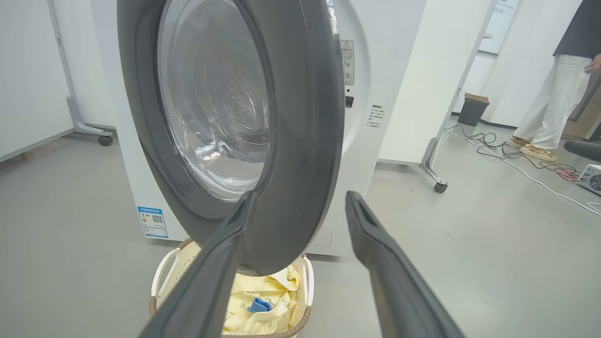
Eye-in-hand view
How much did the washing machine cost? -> The photo doesn't show what the washing machine cost, so I can't tell.
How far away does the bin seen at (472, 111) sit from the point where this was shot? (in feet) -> Approximately 9.2 ft.
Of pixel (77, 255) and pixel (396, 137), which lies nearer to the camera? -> The closer one is pixel (77, 255).
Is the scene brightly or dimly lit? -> The scene is brightly lit.
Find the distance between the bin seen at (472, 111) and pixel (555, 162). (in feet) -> Straight line: 3.7 ft.
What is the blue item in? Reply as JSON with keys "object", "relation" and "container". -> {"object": "blue item", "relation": "in", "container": "laundry basket"}
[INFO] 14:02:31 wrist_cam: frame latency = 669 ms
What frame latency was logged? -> 669 ms
